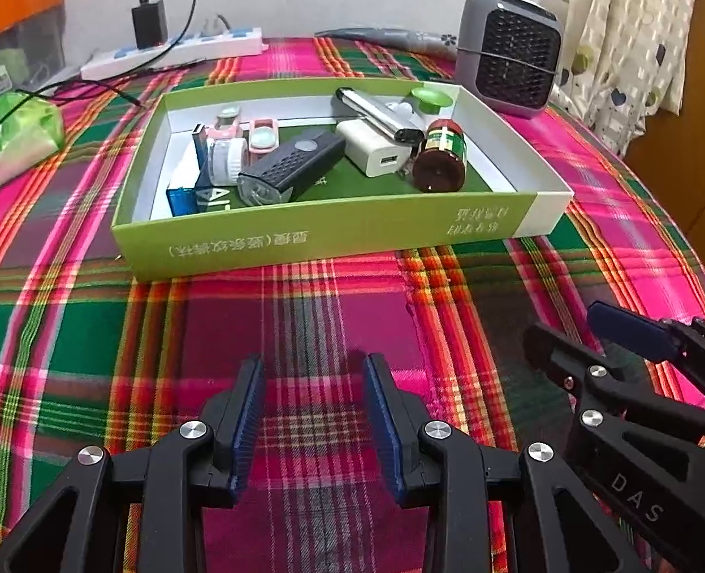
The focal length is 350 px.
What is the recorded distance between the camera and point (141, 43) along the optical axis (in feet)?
1.009

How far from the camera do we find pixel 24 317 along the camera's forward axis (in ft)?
0.379

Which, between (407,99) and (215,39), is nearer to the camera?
(407,99)

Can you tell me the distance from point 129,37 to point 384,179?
616mm

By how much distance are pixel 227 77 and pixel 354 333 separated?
0.962ft

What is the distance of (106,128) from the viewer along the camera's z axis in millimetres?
223

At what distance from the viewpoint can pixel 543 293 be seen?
0.168 metres

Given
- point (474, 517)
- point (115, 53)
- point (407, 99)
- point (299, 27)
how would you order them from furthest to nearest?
point (299, 27) > point (115, 53) > point (407, 99) > point (474, 517)

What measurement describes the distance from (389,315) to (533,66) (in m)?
0.310

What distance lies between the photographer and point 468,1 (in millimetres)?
239

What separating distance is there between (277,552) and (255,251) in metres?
0.117

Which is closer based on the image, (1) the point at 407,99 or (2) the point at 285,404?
(2) the point at 285,404

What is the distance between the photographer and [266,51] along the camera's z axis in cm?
37.1

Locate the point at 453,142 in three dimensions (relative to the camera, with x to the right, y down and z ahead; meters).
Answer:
(0.061, -0.083, 0.186)

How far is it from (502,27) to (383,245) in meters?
0.270

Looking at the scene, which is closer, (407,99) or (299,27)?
(407,99)

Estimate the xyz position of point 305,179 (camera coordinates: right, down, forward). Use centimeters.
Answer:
(-2.3, -5.4, 17.0)

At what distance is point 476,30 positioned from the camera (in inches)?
9.86

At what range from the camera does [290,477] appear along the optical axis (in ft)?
0.338

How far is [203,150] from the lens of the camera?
0.164m

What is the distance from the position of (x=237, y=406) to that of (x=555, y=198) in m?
0.187

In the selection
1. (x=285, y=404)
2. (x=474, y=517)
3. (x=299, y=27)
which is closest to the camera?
(x=474, y=517)

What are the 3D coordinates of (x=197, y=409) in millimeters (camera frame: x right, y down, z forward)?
(-55, 45, 111)
